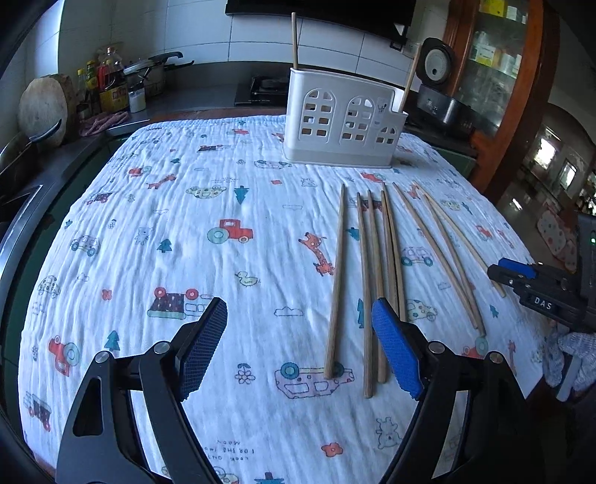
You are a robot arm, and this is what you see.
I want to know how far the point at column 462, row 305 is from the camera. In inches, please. About 7.7 inches from the camera.
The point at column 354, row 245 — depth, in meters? About 0.235 meters from the camera.
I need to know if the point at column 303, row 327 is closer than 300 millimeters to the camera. yes
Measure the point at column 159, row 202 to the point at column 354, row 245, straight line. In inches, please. Somewhere around 9.3 inches.
